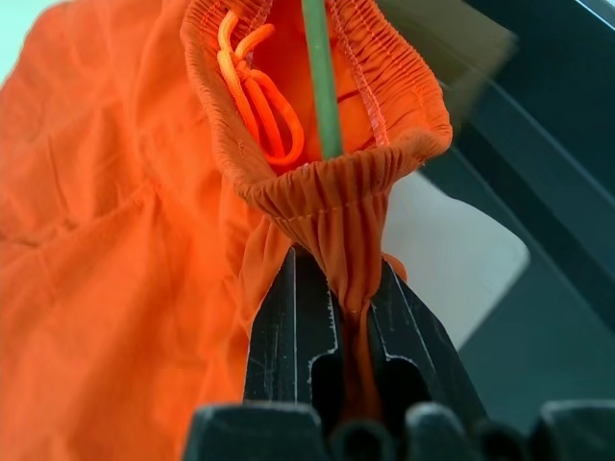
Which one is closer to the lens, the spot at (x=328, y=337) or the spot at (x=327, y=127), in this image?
The spot at (x=328, y=337).
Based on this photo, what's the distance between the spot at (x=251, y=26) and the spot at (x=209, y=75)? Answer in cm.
About 2.8 cm.
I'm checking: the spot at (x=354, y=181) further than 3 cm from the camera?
Yes.
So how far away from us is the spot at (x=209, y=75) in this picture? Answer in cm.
About 10.1 cm.
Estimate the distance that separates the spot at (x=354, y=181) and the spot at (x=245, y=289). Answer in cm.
About 5.4 cm.
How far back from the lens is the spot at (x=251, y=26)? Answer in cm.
About 11.6 cm.
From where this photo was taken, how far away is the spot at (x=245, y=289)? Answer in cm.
About 10.4 cm.
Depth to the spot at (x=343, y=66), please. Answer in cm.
About 11.0 cm.
